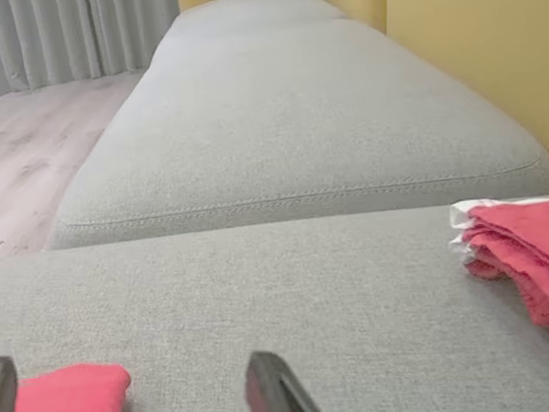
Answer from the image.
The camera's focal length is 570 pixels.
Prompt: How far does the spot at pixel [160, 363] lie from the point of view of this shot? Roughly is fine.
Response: 28cm

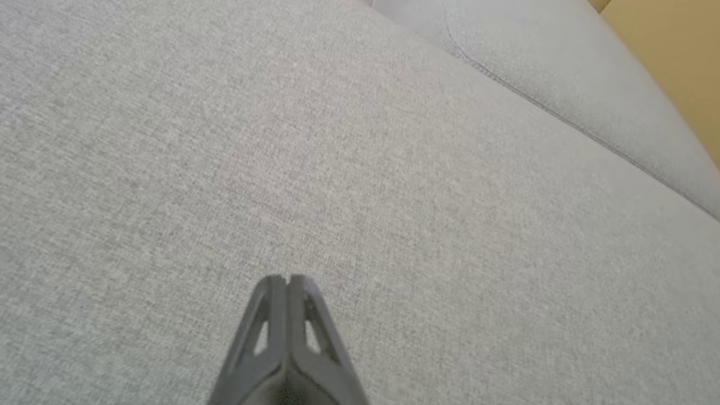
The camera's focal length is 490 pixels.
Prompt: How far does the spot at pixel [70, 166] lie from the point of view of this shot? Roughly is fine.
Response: 15cm

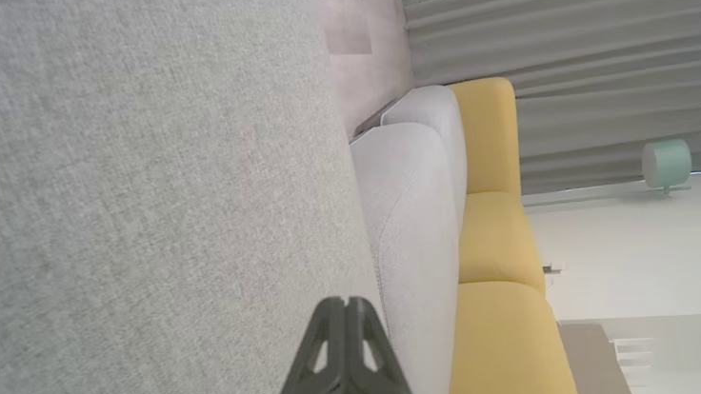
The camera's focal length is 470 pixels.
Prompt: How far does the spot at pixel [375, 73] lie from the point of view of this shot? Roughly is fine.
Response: 232cm

